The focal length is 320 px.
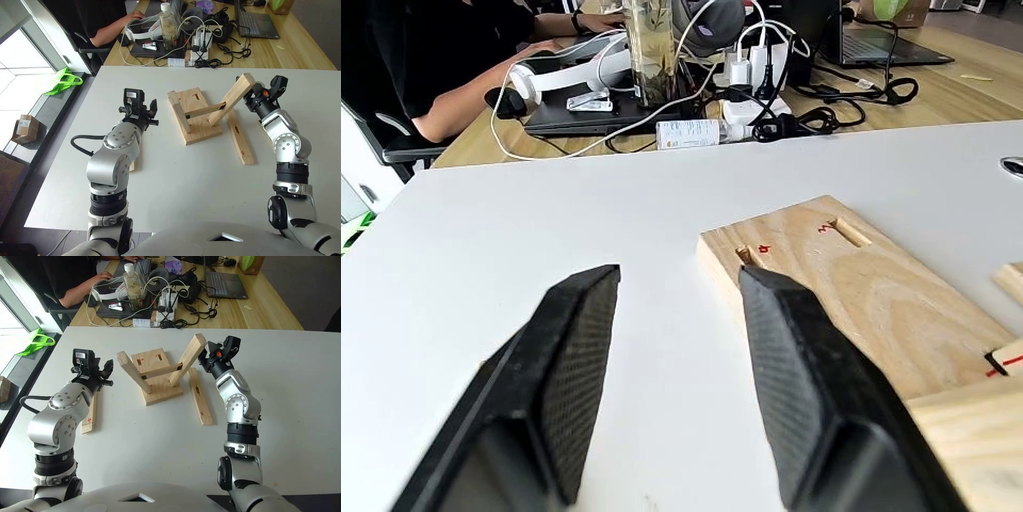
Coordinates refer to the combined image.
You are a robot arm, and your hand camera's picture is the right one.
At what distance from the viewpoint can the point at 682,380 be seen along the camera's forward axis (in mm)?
224

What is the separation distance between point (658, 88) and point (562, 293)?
50.4 centimetres

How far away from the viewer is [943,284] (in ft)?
0.777

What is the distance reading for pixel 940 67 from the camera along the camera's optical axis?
0.704 metres

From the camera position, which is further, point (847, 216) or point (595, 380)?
point (847, 216)

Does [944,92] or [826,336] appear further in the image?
[944,92]

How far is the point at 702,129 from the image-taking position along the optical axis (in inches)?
17.71

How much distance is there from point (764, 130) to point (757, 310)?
1.474ft

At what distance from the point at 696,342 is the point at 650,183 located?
24.0 cm

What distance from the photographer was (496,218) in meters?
0.381

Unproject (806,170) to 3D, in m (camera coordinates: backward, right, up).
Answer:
(-0.413, 0.161, 0.119)

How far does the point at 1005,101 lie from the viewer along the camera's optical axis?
0.560 m

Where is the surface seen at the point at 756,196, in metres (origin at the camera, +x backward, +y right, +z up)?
(-0.381, 0.090, 0.080)

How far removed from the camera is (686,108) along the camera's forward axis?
0.529 meters

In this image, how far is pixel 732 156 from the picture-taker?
45.2 cm

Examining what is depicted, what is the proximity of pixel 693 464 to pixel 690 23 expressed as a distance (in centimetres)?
55.8

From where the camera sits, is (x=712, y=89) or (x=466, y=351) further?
(x=712, y=89)
